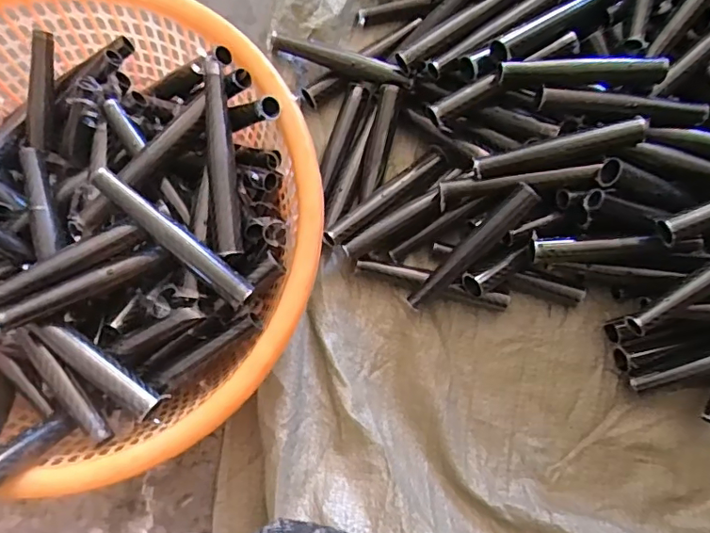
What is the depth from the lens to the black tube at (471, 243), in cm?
47.9
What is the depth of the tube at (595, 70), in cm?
47.3
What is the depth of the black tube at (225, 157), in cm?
42.8
